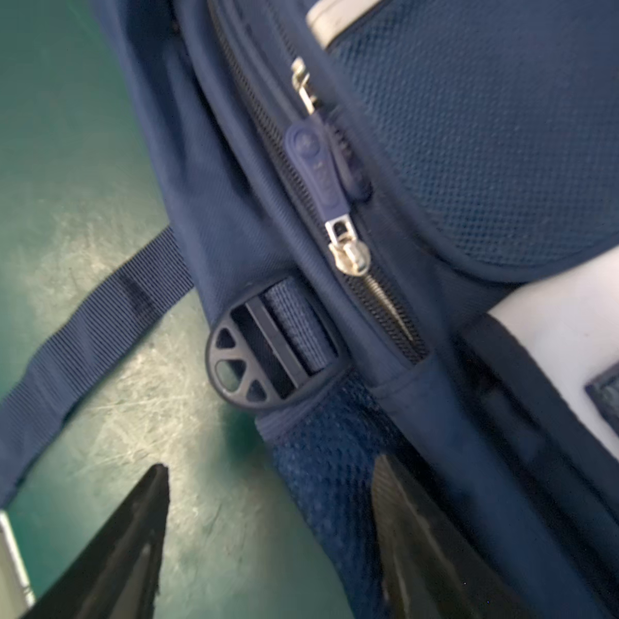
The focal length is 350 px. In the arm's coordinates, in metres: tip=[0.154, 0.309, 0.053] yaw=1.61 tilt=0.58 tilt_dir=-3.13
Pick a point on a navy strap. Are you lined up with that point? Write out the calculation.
Navy strap: pixel (145, 287)
Going straight down, the gripper lands at: (272, 457)
Offset right in the image: about -0.050 m
Offset up in the image: about 0.060 m
Image right, in the arm's axes = (cos(yaw), sin(yaw)) = (cos(1.61), sin(1.61)) = (-0.039, 0.999)
Image up, in the arm's axes = (-sin(yaw), cos(yaw)) = (-0.999, -0.039)
Move = offset right * image right + offset up * image up = -0.050 * (-0.039, 0.999) + 0.060 * (-0.999, -0.039) = (-0.058, -0.052) m
Target = tip + move = (0.154, 0.309) + (-0.058, -0.052) = (0.096, 0.257) m
Length of the move = sqrt((-0.058)^2 + (-0.052)^2) = 0.078 m
Lined up (within 0.02 m)? 0.078 >= 0.02, so no
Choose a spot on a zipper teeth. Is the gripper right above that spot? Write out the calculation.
Zipper teeth: pixel (393, 319)
Going straight down, the gripper lands at: (272, 457)
Offset right in the image: about 0.031 m
Offset up in the image: about 0.047 m
Image right, in the arm's axes = (cos(yaw), sin(yaw)) = (cos(1.61), sin(1.61)) = (-0.039, 0.999)
Image up, in the arm's axes = (-sin(yaw), cos(yaw)) = (-0.999, -0.039)
Move = offset right * image right + offset up * image up = 0.031 * (-0.039, 0.999) + 0.047 * (-0.999, -0.039) = (-0.048, 0.029) m
Target = tip + move = (0.154, 0.309) + (-0.048, 0.029) = (0.106, 0.338) m
Length of the move = sqrt((-0.048)^2 + 0.029^2) = 0.056 m
Lined up (within 0.02 m)? 0.056 >= 0.02, so no
